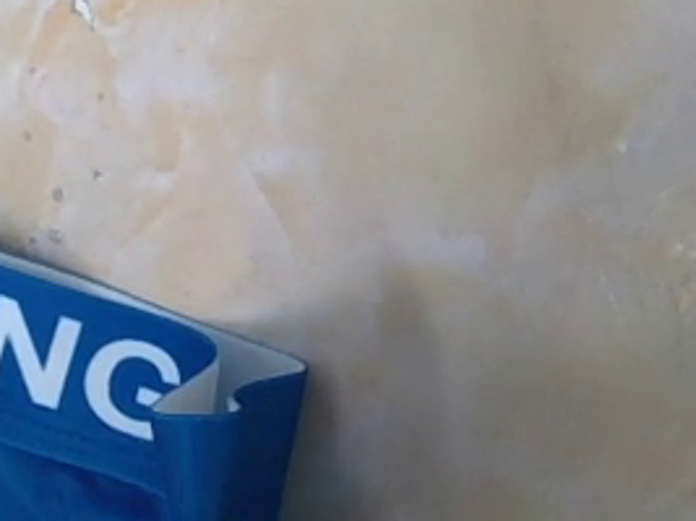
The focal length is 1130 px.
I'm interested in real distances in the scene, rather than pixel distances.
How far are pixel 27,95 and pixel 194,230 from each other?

Estimated: 1.7 inches.

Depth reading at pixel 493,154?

I'd say 6.3 inches.

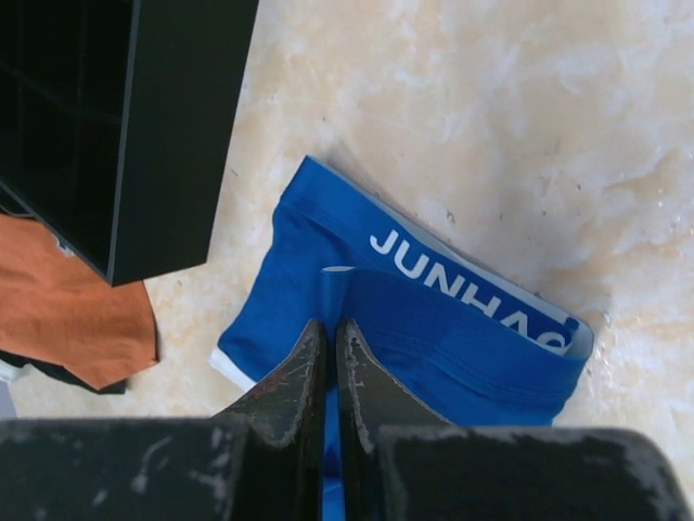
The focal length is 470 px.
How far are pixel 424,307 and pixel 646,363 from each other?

Estimated: 3.9 inches.

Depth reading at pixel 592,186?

I'd say 7.8 inches.

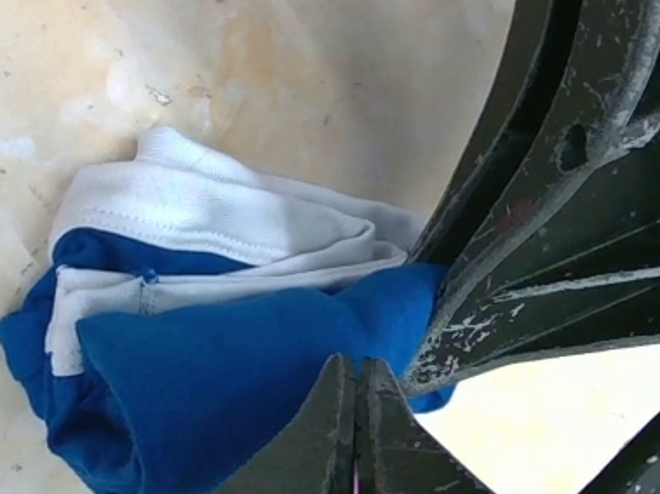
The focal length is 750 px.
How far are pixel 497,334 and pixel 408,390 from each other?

Estimated: 1.1 inches.

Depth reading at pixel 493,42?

I'd say 9.5 inches.

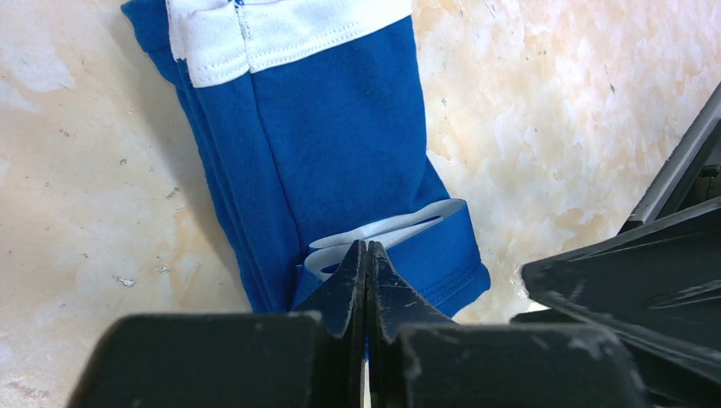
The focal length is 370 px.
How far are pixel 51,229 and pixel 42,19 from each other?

Estimated: 2.6 inches.

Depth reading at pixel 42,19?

I'd say 4.4 inches.

